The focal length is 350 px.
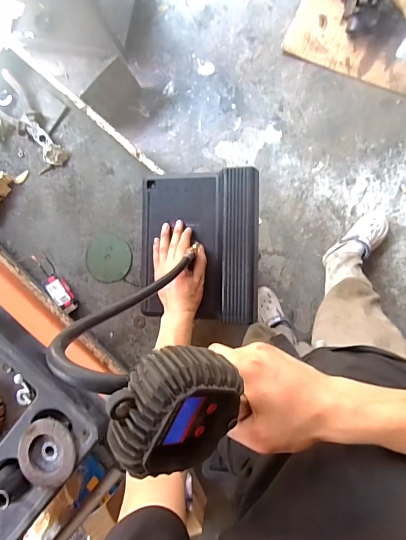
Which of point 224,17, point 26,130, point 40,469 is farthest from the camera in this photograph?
point 224,17

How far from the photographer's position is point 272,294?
4.113 ft

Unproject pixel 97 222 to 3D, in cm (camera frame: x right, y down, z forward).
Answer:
(-20.7, -9.3, 68.5)

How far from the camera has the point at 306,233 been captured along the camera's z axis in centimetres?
126.5

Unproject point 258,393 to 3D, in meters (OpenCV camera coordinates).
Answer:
(0.044, 0.097, 0.289)

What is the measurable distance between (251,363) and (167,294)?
0.28 m

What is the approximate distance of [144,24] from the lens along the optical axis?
1.20 meters

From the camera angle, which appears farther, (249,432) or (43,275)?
(43,275)

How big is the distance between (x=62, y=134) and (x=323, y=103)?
93.2 centimetres

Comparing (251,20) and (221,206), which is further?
(251,20)

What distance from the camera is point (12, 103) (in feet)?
2.17

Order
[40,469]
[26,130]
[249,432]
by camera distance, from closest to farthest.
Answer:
1. [249,432]
2. [40,469]
3. [26,130]

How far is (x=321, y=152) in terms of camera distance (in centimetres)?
123.2

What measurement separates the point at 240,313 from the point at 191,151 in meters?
0.86

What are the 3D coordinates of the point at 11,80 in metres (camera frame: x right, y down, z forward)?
(-0.362, -0.359, 0.641)

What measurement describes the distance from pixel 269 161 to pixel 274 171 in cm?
3.9

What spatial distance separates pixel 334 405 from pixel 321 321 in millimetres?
413

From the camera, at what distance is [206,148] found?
4.141 ft

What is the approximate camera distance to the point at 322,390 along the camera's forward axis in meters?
0.30

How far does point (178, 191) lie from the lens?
0.60 m

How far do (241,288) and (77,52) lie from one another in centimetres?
115.9

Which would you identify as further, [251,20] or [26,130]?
[251,20]

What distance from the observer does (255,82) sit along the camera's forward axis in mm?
1218
